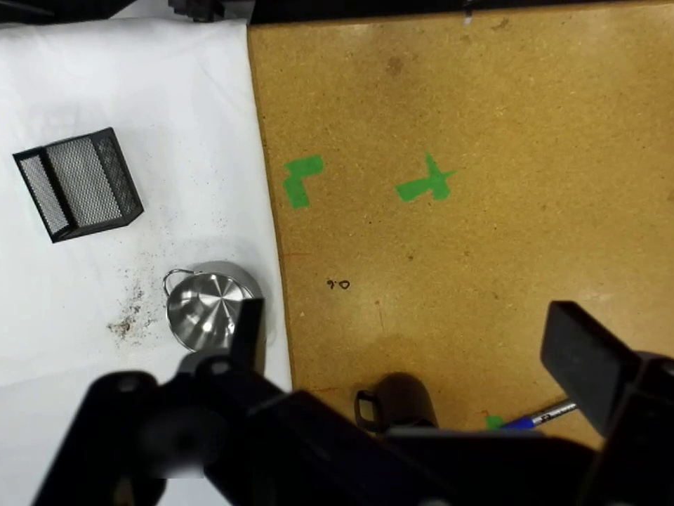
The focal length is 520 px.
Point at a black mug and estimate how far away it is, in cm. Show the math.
Location: (397, 398)
Opposite edges: (354, 406), (430, 398)
Size in the image = sqrt((430 - 354)^2 + (406 - 398)^2) = 76 px
Actual size ≈ 10.5 cm
Distance from the camera = focal length * actual size / size in the image = 520 * 10.5 / 76 = 71.8 cm
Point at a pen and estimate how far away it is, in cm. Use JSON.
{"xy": [531, 420], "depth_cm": 74.2}
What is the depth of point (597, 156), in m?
0.61
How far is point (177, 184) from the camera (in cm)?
63.6
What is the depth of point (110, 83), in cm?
60.1
